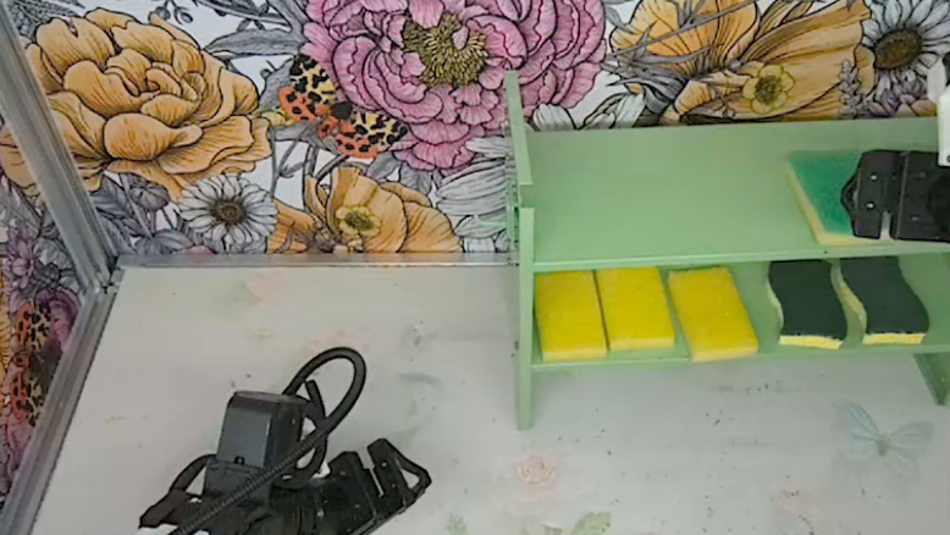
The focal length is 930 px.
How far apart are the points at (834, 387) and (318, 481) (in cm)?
65.6
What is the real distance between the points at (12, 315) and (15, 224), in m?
0.109
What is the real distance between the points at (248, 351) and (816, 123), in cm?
75.0
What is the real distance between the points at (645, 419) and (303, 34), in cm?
58.4
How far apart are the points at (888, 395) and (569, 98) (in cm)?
52.2
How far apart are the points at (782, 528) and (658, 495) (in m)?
0.135
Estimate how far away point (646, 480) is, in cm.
103.6
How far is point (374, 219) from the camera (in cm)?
124.2
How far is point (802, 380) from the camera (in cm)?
111.9
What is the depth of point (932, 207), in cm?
69.5
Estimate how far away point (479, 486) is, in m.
1.024
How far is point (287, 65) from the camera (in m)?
1.063
